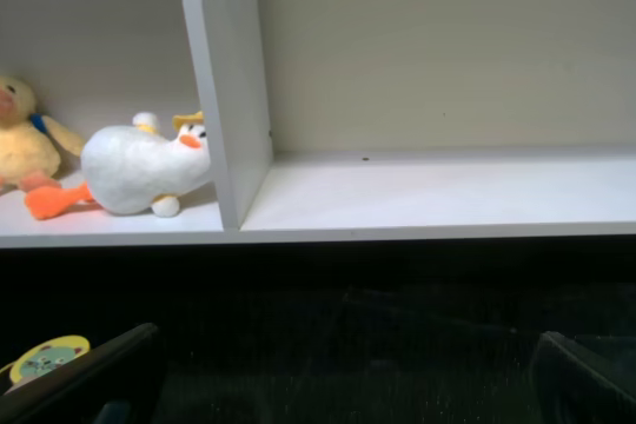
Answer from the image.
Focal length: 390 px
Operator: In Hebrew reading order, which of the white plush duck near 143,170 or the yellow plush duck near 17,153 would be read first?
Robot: the white plush duck
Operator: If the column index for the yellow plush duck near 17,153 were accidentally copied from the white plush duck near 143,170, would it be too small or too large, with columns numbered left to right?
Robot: too large
